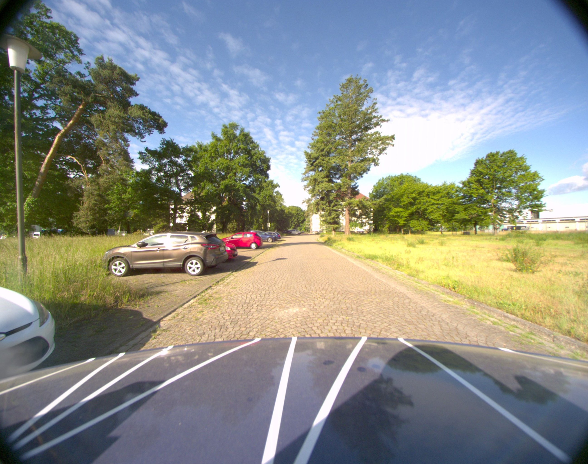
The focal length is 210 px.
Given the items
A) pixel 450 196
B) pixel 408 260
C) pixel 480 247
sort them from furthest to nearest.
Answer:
pixel 450 196 > pixel 480 247 > pixel 408 260

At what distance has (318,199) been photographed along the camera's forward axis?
1899 inches

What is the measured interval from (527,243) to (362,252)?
16320mm

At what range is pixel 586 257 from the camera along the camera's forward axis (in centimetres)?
1024

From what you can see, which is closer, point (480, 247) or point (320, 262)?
point (320, 262)

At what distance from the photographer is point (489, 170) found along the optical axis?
26159 mm

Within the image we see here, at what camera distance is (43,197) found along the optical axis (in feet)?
70.9

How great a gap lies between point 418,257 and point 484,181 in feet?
93.2

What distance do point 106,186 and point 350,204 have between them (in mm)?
32554

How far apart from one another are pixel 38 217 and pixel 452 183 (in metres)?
59.9

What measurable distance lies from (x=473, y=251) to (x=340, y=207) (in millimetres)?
26512

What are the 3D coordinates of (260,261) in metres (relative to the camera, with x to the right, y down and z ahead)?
(-1.94, 1.53, 11.49)

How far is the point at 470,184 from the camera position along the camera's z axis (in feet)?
105

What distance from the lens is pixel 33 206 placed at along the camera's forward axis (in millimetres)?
19995

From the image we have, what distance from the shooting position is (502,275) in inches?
285

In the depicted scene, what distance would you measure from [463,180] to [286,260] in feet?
115

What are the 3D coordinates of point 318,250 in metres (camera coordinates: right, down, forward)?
(1.87, 1.29, 16.30)

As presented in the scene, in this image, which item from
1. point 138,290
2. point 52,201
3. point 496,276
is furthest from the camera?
point 52,201

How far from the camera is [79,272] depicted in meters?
4.77

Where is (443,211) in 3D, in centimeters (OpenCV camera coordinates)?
(2734, -412, 3816)

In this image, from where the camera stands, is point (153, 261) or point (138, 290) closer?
point (138, 290)

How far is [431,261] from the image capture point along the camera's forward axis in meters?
10.0

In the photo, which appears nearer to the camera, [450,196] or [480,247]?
[480,247]
